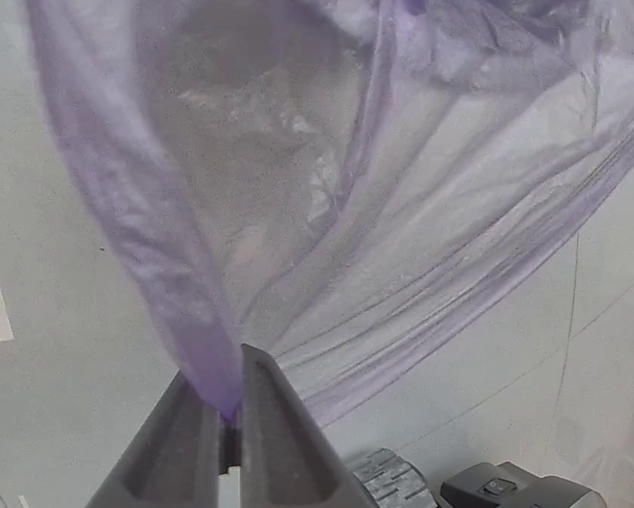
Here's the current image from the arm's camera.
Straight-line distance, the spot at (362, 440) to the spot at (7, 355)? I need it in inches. 15.0 in
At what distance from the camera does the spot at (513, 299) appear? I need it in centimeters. 52.6 cm
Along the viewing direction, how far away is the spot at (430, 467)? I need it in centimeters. 54.1 cm
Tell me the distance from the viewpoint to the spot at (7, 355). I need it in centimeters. 26.4 cm
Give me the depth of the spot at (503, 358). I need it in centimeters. 54.5 cm
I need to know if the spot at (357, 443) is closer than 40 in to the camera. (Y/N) Y
